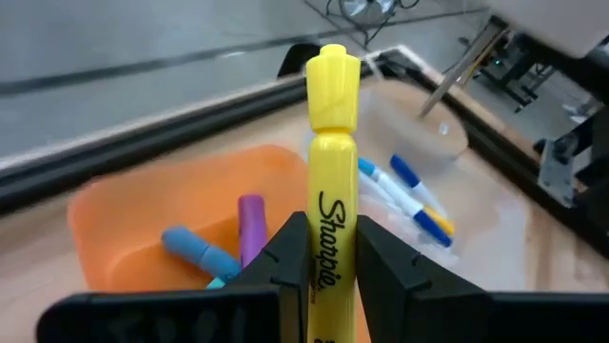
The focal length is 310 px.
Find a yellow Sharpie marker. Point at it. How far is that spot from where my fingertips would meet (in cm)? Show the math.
Where the fingertips would meet: at (335, 228), depth ≈ 11.0 cm
Yellow Sharpie marker: at (332, 133), depth ≈ 9.3 cm
Ahead = object depth - fingertip depth = 9.3 - 11.0 = -1.7 cm
Right of the fingertips ≈ -0.2 cm
Down from the fingertips ≈ -3.1 cm
Straight-line distance = √(ahead² + right² + down²) = √((-1.7)² + (-0.2)² + (-3.1)²) = 3.5 cm
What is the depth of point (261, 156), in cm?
20.2
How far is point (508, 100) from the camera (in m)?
3.17
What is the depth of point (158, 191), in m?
0.18
